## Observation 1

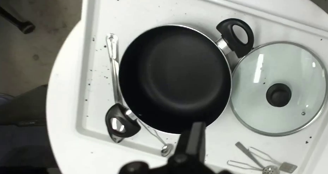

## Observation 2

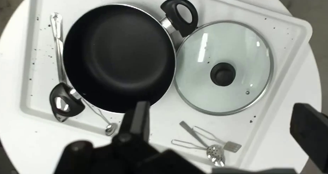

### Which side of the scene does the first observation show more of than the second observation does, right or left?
left

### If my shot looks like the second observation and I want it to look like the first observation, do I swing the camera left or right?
left

